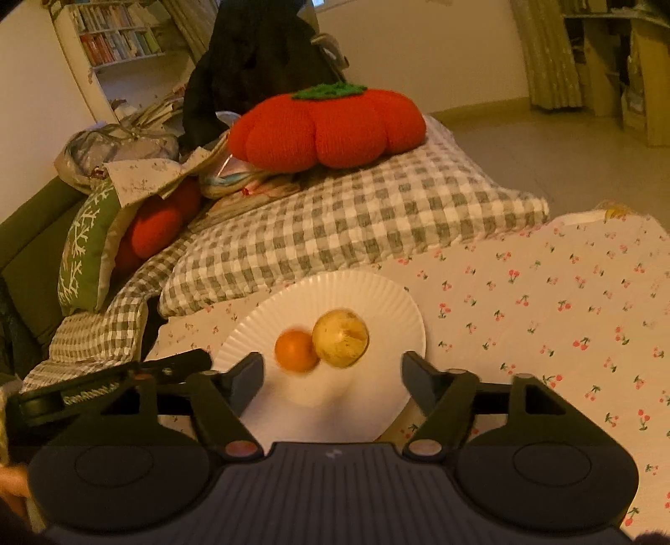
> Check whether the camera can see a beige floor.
Yes.
